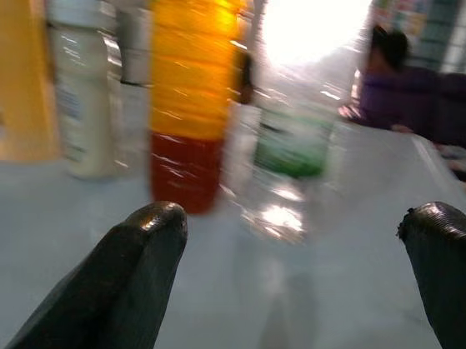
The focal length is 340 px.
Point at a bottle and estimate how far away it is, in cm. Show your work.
Location: (84, 43)
Edges: (55, 91), (119, 84)
Apparent size = sqrt((119 - 55)^2 + (91 - 84)^2) = 64 px
Physical size ≈ 4.7 cm
Distance = focal length * physical size / apparent size = 340 * 4.7 / 64 = 25.0 cm
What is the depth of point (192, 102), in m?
0.217
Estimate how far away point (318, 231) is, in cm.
26.7
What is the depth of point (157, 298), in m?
0.081
